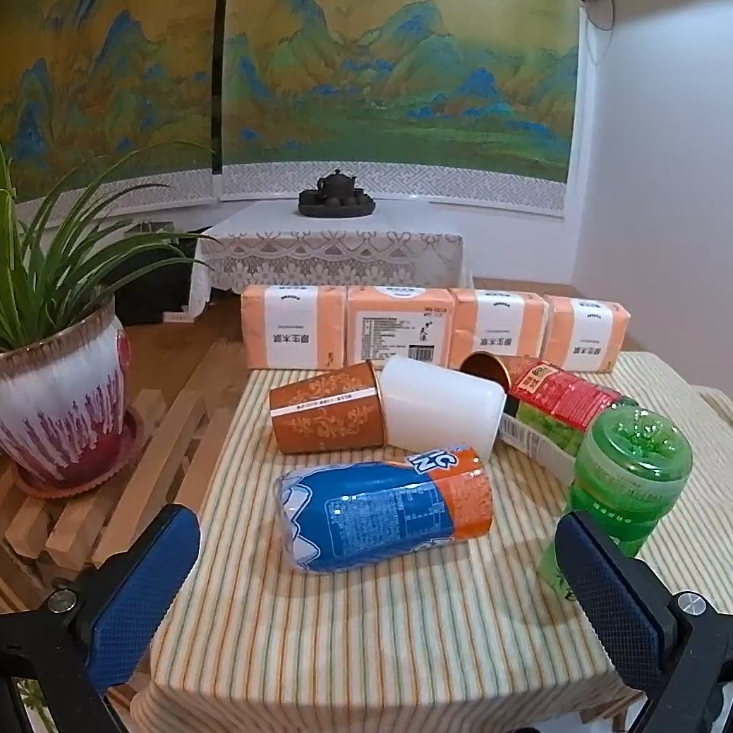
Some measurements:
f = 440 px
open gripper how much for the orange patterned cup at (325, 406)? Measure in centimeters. 6.0 cm.
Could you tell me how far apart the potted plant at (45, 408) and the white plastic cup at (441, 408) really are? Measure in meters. 0.303 m.
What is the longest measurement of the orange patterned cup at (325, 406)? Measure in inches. 3.4 in.
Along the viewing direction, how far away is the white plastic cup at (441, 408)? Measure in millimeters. 325 mm.
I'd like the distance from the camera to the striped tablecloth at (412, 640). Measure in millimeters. 219 mm.
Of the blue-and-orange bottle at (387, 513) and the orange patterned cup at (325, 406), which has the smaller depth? The blue-and-orange bottle.
